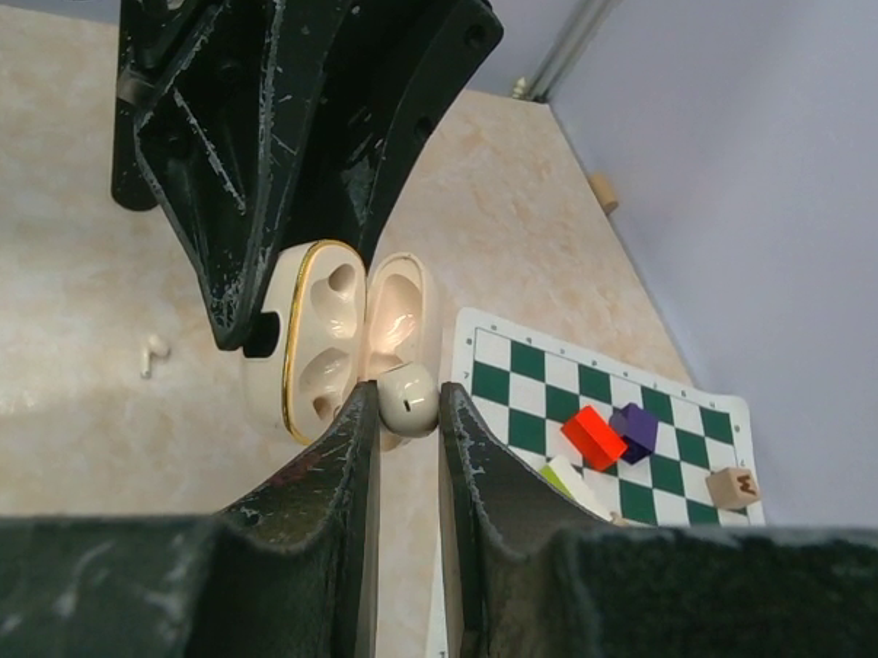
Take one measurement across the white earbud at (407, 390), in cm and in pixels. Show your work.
True size ≈ 1.7 cm
Opposite edges: (407, 364), (407, 437)
Size in pixels = 437 - 364 = 73 px
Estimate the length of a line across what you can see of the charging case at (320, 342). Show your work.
True size ≈ 4.9 cm
Opposite edges: (254, 331), (439, 363)
Size in pixels = sqrt((439 - 254)^2 + (363 - 331)^2) = 188 px
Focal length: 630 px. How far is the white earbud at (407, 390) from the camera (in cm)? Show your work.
Depth = focal length * true size / size in pixels = 630 * 1.7 / 73 = 14.7 cm
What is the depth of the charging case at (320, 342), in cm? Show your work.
Depth = focal length * true size / size in pixels = 630 * 4.9 / 188 = 16.4 cm
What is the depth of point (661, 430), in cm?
61.3
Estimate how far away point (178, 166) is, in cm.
19.3
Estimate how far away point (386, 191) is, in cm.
19.3
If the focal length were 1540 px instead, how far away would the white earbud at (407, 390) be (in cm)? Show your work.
Depth = focal length * true size / size in pixels = 1540 * 1.7 / 73 = 35.9 cm
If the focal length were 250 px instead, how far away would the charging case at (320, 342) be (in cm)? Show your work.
Depth = focal length * true size / size in pixels = 250 * 4.9 / 188 = 6.5 cm
